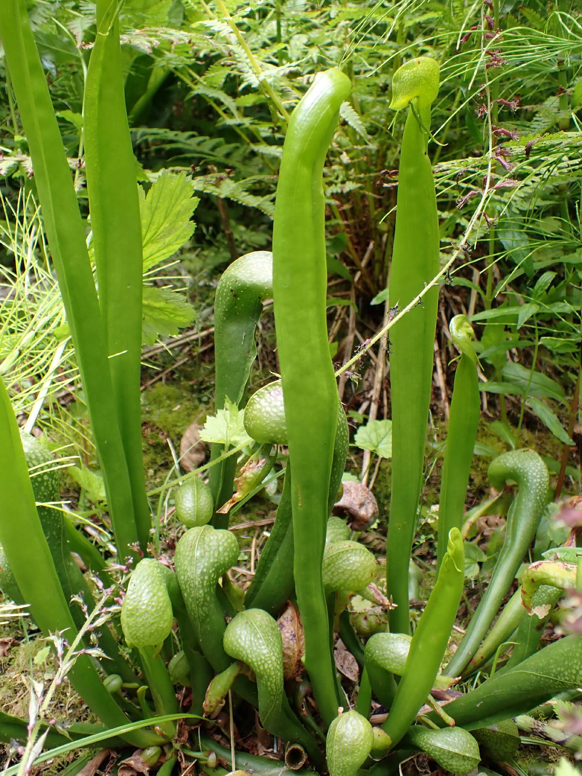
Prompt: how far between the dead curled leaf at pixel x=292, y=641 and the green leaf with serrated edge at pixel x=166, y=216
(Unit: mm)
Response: 356 millimeters

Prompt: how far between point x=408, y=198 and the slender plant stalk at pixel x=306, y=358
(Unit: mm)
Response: 129 millimeters

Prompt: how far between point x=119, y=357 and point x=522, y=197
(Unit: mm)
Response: 460 millimeters

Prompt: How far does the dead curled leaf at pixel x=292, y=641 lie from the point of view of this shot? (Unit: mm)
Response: 579 millimeters

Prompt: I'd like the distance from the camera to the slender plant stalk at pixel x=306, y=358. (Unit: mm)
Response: 435 millimeters

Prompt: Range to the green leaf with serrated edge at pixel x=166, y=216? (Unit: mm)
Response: 682 millimeters

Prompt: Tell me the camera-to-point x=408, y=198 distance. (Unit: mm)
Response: 490 millimeters

